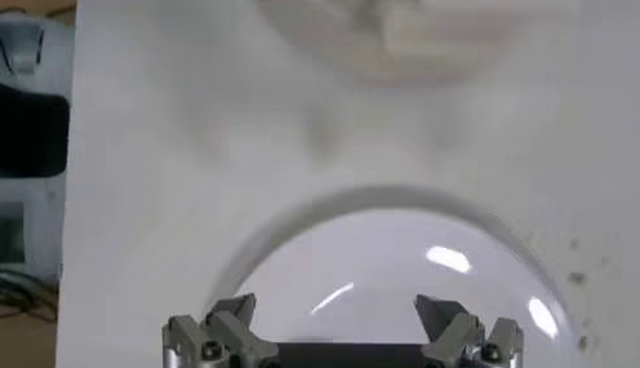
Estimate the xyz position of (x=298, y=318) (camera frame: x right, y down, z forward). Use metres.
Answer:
(-0.017, 0.109, 0.341)

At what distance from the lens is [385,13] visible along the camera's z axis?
26.2 cm

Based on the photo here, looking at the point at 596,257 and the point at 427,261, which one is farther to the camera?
the point at 596,257

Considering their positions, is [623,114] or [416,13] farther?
[623,114]

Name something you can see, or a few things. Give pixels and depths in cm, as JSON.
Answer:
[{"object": "plate", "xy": [390, 266], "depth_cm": 35.3}]

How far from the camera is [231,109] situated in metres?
0.380

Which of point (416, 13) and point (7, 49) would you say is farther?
point (7, 49)

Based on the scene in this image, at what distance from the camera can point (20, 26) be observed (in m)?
0.919

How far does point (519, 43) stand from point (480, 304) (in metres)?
0.251

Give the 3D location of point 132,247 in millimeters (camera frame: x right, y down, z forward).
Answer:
(-155, 52, 350)

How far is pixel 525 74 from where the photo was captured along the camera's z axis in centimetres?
41.3

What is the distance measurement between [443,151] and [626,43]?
22.4cm

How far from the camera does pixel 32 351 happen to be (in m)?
0.974

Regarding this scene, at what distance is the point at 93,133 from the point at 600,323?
475mm

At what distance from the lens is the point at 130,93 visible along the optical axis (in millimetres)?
375

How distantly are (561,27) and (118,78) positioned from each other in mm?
422

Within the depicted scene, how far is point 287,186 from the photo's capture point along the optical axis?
0.371 m

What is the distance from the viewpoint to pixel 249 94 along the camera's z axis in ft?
1.260
